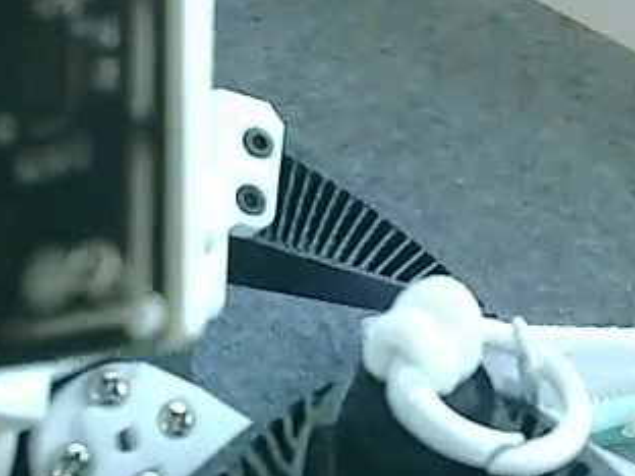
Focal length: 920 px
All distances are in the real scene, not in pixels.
line length the point at (340, 177) to the point at (579, 263) = 0.109 metres
Euclidean the point at (226, 72)–the point at (475, 415) = 0.346 metres
line length the point at (475, 381) to the point at (408, 33) = 0.395 metres
proximity winner the point at (475, 381) vs the point at (340, 177) = the point at (475, 381)
the point at (579, 263) vs the point at (475, 415) depth delta = 0.263 metres
estimated depth of the point at (408, 33) = 0.490 metres
